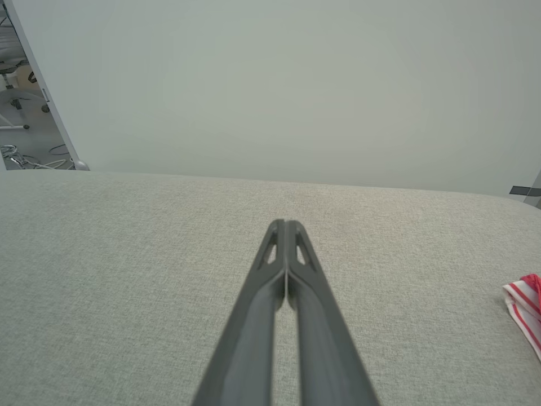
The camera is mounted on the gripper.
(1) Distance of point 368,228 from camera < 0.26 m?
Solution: No
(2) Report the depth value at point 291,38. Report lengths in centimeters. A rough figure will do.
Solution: 52 cm or so.
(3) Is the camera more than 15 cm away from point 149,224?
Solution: Yes
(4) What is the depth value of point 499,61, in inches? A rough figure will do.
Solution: Looks like 18 in.
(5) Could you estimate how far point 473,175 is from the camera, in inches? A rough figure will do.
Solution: About 23 in from the camera.
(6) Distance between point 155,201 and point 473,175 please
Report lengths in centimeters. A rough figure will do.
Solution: Looks like 63 cm.
